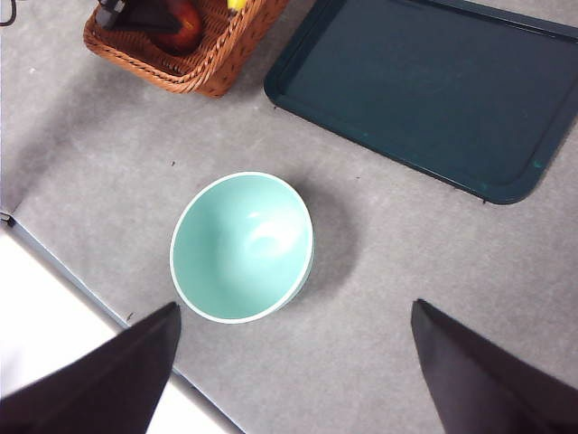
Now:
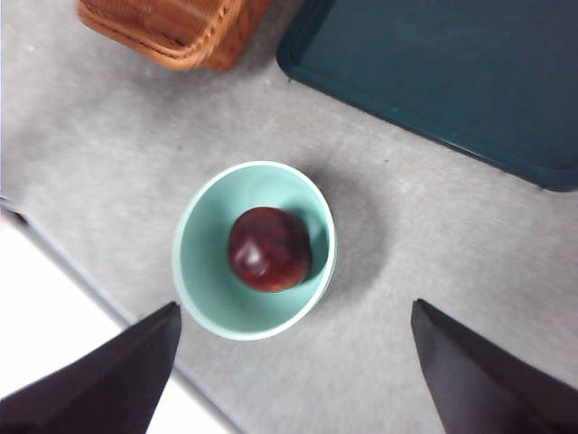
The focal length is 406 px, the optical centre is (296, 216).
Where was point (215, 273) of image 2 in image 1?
[205, 271]
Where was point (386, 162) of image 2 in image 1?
[358, 178]
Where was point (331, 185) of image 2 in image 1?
[310, 198]
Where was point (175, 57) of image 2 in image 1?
[174, 81]
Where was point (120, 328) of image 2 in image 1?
[113, 329]
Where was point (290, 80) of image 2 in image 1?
[275, 107]
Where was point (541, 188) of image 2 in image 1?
[485, 201]
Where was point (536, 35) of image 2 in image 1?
[480, 78]
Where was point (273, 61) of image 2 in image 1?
[261, 90]
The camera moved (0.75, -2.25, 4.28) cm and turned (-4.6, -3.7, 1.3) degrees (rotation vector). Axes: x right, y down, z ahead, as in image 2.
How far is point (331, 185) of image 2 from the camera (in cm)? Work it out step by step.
Match in image 1: (310, 198)
Lens distortion: small
Corrected for the turn = (310, 198) rotated by (4.6, 3.7, -1.3) degrees = (336, 164)
Parallax in y = 164 - 185 = -21 px
Pixels from centre = 164 - 216 = -52 px
Depth = (focal length * move down - pixels from centre * move ahead) / parallax = (406 * (-2.25) - (-52) * 4.28) / (-21) = (-913.5 - (-222.56)) / (-21) = -690.94 / (-21) = 32.9 cm
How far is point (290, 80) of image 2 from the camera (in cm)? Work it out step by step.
Match in image 1: (275, 107)
Lens distortion: small
Corrected for the turn = (275, 107) rotated by (4.6, 3.7, -1.3) degrees = (298, 72)
Parallax in x = 298 - 290 = 8 px, too small to triangulate
Depth: about 35.9 cm
